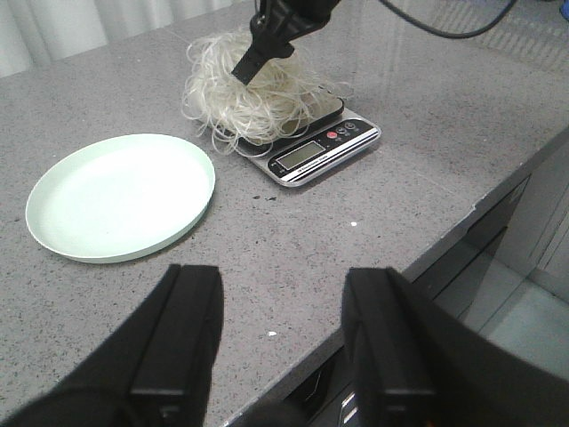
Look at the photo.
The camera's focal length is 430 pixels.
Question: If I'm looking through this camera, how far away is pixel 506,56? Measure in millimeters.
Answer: about 672 millimeters

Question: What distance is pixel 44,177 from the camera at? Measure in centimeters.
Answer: about 45.7 centimeters

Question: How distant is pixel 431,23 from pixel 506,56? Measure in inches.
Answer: about 6.2 inches

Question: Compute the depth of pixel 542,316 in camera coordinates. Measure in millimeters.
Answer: about 1351 millimeters

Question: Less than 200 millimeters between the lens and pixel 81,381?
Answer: yes

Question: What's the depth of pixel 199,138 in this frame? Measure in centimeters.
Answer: about 53.6 centimeters

